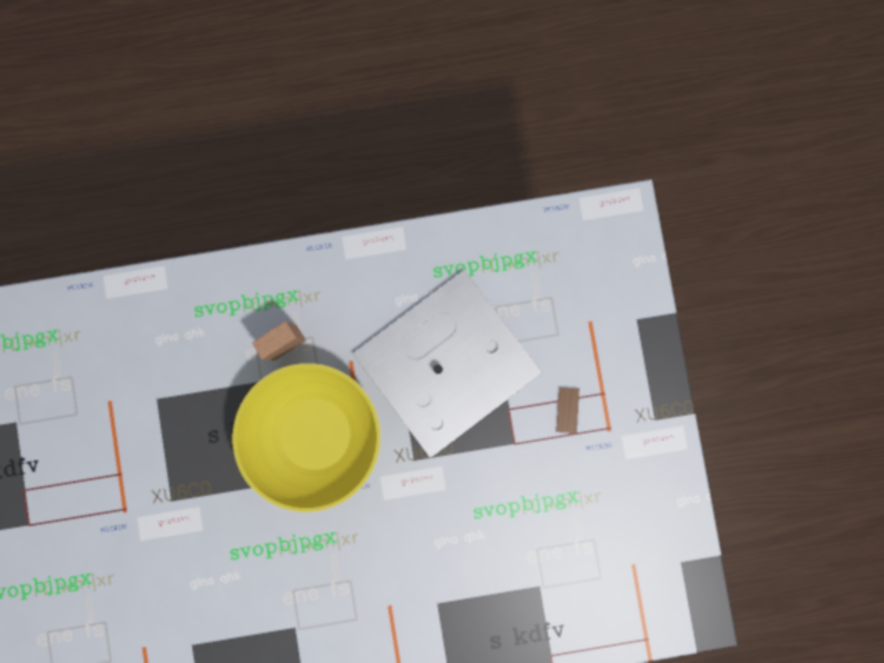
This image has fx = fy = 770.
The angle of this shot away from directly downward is 3 degrees.
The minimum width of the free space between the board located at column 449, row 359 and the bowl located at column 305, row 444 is 34 mm.
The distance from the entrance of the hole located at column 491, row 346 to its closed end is 7 mm.
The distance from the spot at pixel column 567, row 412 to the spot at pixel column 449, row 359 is 173 mm.
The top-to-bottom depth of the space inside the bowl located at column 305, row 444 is 61 mm.
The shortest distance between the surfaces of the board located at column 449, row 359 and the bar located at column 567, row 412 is 30 mm.
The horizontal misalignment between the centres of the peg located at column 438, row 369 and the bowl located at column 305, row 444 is 186 mm.
